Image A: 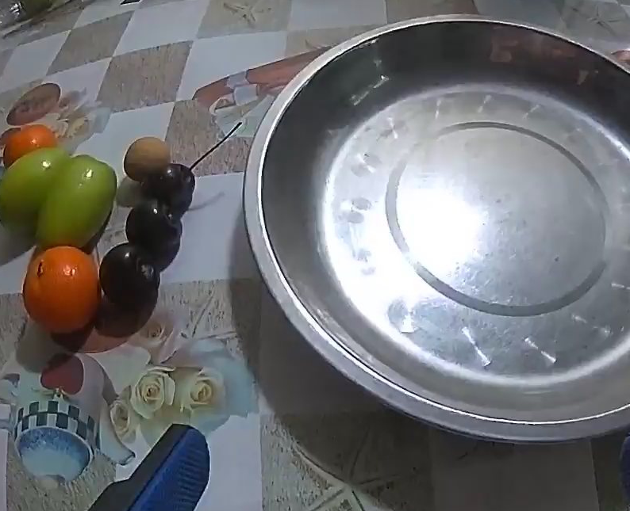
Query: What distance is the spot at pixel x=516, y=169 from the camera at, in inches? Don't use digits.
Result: Nine inches
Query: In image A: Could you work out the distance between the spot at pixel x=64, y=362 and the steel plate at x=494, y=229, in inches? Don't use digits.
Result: Eight inches
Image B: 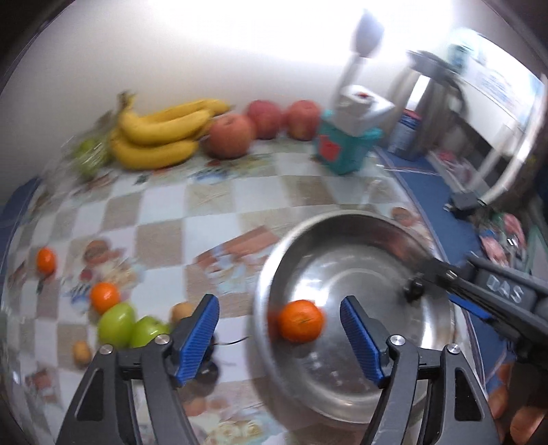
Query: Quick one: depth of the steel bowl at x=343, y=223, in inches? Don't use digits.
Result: Nine inches
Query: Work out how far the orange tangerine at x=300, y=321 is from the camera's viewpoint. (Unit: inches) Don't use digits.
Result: Six inches
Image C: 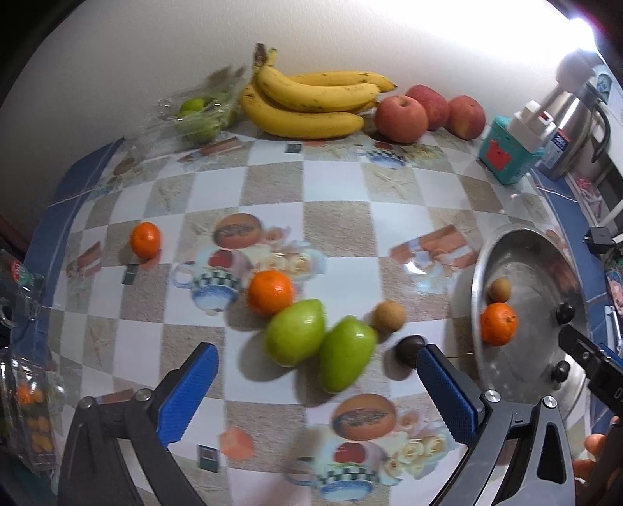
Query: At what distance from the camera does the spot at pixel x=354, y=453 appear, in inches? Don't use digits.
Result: Six inches
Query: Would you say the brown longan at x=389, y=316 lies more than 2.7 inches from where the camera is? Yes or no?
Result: Yes
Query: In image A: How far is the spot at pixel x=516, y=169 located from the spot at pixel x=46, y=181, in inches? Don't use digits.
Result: Ten inches
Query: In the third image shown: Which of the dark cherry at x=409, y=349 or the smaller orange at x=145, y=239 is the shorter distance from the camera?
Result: The dark cherry
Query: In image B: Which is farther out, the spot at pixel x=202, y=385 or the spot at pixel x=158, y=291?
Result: The spot at pixel x=158, y=291
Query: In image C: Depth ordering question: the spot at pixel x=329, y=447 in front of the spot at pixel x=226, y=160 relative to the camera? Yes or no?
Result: Yes
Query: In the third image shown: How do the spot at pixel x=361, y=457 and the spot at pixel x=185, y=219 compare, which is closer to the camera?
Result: The spot at pixel x=361, y=457
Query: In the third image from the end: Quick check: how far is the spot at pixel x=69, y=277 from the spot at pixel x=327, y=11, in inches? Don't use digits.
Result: Ten inches
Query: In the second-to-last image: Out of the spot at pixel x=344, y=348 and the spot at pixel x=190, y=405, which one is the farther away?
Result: The spot at pixel x=344, y=348
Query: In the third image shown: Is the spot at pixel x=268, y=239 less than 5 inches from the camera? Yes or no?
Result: No
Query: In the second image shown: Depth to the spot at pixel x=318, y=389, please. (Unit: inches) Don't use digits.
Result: Six inches
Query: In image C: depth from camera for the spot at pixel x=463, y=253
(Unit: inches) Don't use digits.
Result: Eight inches
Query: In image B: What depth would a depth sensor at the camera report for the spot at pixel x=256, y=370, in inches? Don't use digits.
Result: Six inches
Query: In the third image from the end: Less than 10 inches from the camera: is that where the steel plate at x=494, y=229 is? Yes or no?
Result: Yes
